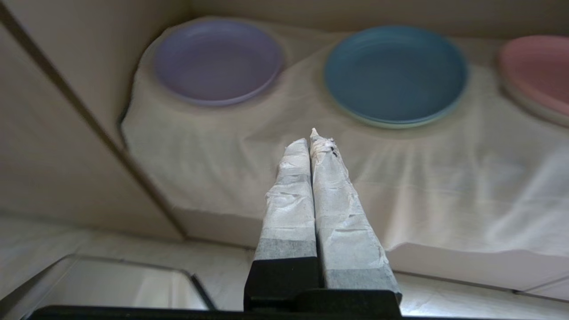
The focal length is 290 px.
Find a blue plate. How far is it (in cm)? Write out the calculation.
Pixel: (396, 74)
Edge pixels: (325, 68), (465, 85)
Apparent size = sqrt((465 - 325)**2 + (85 - 68)**2) = 141 px
Physical size ~ 18.7 cm
Depth = focal length * physical size / apparent size = 290 * 18.7 / 141 = 38.5 cm
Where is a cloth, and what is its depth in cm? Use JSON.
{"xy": [461, 178], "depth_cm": 37.0}
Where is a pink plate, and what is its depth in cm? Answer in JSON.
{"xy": [534, 54], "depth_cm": 42.2}
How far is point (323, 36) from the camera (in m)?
0.520
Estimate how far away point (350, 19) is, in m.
0.548
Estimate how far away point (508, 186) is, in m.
0.370
